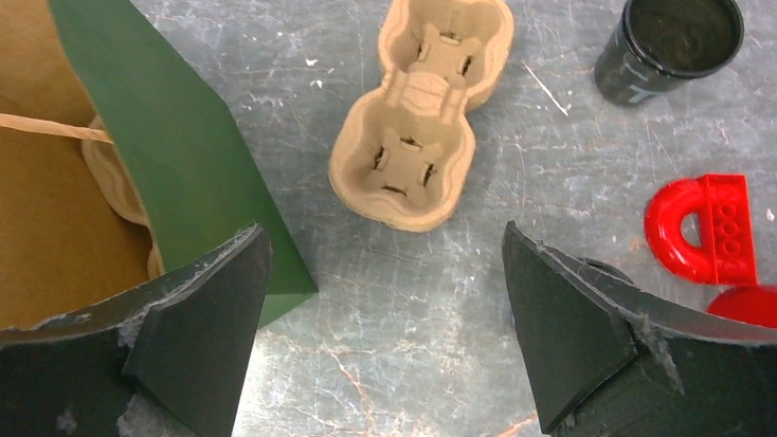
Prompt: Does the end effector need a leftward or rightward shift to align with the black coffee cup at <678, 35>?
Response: right

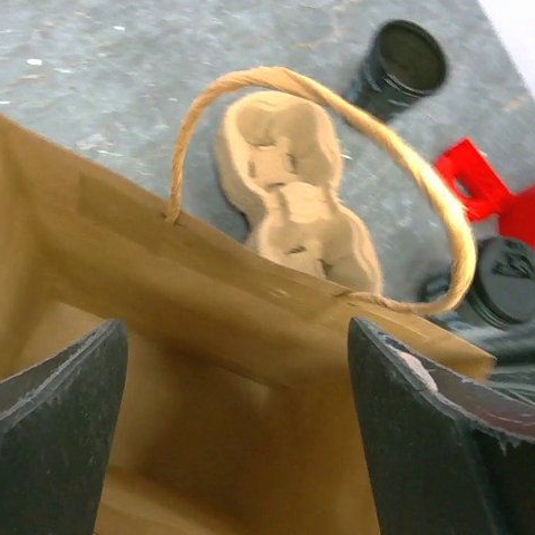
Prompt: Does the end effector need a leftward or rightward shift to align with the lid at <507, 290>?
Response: right

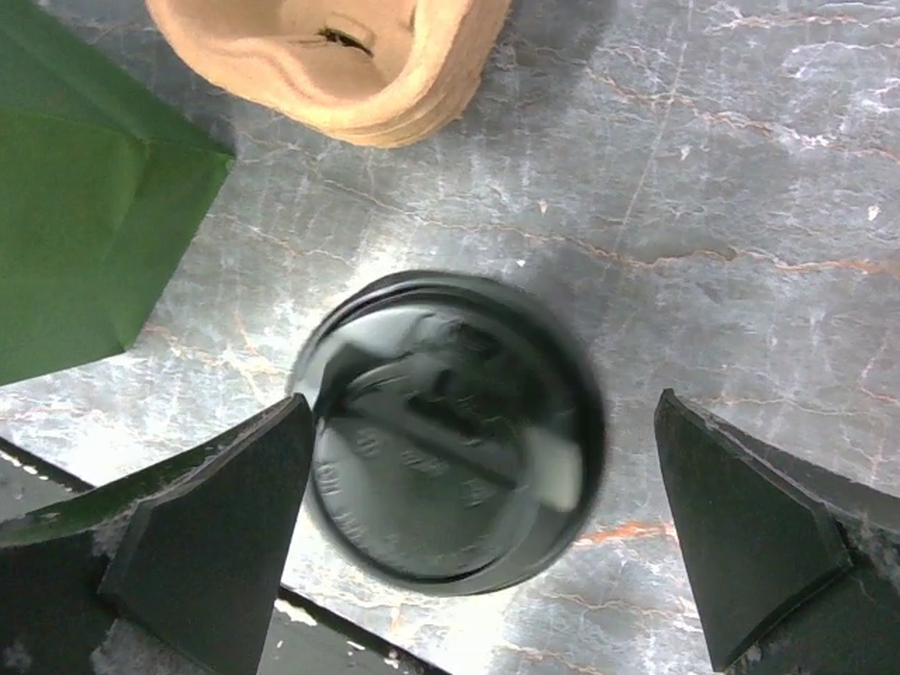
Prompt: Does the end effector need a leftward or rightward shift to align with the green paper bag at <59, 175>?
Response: left

